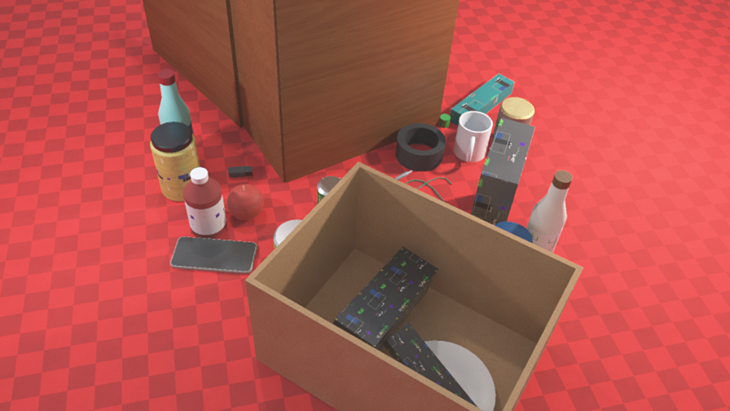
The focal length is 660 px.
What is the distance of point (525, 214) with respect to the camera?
1.360 metres

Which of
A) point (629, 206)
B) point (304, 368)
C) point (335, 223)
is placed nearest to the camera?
point (304, 368)

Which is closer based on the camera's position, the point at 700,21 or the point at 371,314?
the point at 371,314

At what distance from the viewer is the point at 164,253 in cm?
124.6

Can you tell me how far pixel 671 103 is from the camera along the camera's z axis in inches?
64.55

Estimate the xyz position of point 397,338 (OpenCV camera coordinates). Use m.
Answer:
(0.050, 0.203, 1.012)

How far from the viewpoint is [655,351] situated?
1151 millimetres

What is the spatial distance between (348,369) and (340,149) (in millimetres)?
588

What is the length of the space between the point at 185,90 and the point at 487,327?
911 millimetres

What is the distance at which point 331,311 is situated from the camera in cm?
117.2

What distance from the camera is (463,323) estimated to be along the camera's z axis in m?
1.168

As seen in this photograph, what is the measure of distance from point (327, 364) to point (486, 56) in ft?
3.490

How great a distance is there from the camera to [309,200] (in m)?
1.357

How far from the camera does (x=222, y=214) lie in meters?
1.254

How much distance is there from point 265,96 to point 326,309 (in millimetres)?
433

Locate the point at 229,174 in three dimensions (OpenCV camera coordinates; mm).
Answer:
(-283, -65, 1380)

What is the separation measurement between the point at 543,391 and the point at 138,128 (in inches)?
39.93

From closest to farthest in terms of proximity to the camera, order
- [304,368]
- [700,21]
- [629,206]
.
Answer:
[304,368] → [629,206] → [700,21]

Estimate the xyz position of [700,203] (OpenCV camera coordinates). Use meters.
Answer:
(0.712, -0.004, 1.406)

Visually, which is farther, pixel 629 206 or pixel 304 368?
pixel 629 206

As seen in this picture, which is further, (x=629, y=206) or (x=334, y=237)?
(x=629, y=206)

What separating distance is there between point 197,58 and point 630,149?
1.007 m

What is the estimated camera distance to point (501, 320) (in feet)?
3.807
